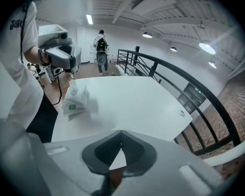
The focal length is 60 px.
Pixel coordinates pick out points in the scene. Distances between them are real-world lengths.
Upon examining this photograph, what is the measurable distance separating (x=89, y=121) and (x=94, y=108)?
6.9 centimetres

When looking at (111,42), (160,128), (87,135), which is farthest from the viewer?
(111,42)

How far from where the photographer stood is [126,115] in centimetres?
27.8

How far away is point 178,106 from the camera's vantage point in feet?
1.203

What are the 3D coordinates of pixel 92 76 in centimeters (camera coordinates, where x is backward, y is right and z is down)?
(-210.4, -112.8, -80.9)

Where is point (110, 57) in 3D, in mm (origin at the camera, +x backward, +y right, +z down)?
(-3567, -750, -2679)

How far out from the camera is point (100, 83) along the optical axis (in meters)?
0.445

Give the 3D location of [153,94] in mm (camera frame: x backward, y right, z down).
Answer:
(-430, 231, -31)

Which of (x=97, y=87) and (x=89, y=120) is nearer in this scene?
(x=89, y=120)

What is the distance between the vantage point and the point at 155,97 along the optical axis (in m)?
0.403

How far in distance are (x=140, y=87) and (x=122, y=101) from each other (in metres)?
0.227

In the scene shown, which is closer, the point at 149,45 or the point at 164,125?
the point at 164,125

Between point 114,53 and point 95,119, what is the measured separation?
4.406 metres

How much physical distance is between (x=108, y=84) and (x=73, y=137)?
37.9cm

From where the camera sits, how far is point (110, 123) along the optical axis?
243mm

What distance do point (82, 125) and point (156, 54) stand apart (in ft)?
19.002

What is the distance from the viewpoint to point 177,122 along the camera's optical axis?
10.17 inches

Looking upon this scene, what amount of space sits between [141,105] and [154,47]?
541.9 centimetres

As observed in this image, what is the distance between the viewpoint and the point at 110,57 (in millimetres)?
3585

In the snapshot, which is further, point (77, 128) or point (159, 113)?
point (159, 113)

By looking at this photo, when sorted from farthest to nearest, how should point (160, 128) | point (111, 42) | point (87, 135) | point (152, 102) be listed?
point (111, 42), point (152, 102), point (160, 128), point (87, 135)

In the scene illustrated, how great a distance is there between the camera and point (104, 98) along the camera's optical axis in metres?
0.338

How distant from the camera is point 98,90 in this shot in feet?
1.263
